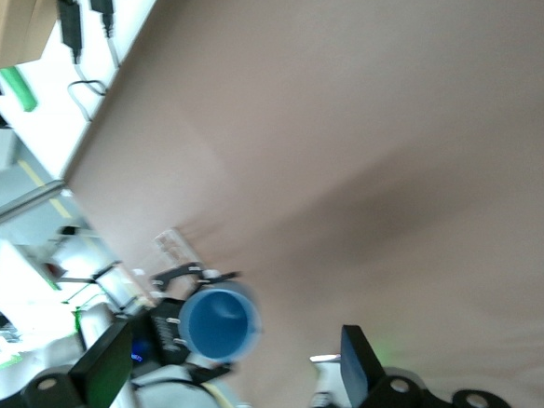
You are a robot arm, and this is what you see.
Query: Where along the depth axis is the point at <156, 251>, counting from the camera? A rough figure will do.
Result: 1204 millimeters
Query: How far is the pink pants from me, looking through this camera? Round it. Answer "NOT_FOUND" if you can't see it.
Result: NOT_FOUND
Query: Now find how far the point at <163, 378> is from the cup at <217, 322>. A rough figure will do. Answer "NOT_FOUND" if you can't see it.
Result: 94 millimeters
